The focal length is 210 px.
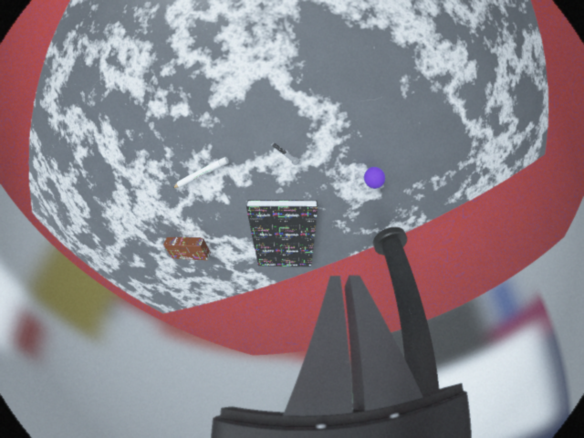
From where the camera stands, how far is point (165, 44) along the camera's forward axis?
207mm

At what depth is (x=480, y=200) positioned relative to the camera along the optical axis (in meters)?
1.35

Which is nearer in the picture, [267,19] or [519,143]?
[267,19]

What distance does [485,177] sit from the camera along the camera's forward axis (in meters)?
0.35

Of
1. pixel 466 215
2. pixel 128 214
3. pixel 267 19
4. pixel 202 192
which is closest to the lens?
pixel 267 19

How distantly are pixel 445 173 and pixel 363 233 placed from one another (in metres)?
0.24

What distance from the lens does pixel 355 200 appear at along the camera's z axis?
418mm

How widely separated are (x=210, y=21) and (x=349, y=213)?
0.44 meters

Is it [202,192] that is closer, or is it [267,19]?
[267,19]

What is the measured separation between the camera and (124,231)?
1.641 feet

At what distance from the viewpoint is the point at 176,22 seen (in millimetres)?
185

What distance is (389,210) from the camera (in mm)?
434

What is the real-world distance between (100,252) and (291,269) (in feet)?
2.50

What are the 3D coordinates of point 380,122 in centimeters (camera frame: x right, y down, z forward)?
(14.6, -16.0, 30.5)

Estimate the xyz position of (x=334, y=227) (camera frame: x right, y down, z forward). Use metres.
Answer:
(0.096, 0.020, 0.472)

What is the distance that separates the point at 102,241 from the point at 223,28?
762 mm

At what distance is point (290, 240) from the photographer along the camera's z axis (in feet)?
1.55
